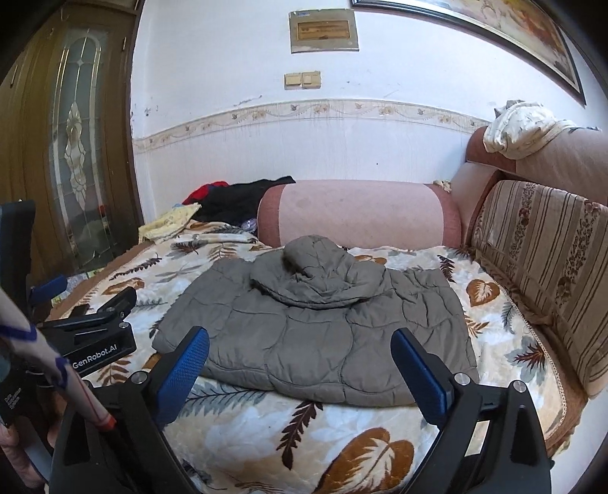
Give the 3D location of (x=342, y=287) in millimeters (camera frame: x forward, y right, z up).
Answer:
(406, 75, -44)

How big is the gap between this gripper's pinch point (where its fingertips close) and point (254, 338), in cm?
20.7

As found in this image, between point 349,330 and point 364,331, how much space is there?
2.3 cm

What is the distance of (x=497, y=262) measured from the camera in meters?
0.563

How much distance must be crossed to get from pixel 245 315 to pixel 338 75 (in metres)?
1.086

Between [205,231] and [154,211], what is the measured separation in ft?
2.307

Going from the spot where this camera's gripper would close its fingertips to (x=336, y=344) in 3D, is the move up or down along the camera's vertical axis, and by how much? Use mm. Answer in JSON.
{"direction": "down", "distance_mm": 76}

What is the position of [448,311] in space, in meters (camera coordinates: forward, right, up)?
(0.331, 0.253, -0.085)

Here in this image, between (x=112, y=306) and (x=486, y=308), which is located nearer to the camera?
(x=112, y=306)

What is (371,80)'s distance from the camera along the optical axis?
0.796 meters

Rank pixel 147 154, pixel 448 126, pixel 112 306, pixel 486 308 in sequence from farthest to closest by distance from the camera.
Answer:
pixel 147 154
pixel 448 126
pixel 486 308
pixel 112 306

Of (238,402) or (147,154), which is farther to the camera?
(147,154)

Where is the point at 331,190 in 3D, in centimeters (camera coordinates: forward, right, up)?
(86.2, 11.8, 27.5)

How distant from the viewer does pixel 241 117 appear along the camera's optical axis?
38.05 inches

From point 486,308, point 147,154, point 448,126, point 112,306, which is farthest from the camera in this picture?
point 147,154

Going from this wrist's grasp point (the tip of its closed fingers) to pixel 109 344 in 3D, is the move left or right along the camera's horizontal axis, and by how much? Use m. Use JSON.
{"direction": "left", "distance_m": 0.115}

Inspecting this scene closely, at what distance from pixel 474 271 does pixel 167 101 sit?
5.529 ft

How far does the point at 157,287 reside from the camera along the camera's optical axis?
57.6 centimetres

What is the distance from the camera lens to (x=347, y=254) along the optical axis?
49.5 centimetres

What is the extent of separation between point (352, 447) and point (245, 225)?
86.5cm

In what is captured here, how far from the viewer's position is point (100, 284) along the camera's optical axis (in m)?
0.580

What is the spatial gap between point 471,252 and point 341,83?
91.8cm

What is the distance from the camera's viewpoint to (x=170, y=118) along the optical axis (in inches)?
39.19

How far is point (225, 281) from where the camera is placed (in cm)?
46.7

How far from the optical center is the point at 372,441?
232mm

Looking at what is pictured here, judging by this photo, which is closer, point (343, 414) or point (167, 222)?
point (343, 414)

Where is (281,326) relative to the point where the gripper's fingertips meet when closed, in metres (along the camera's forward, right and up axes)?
(0.202, -0.028, -0.059)
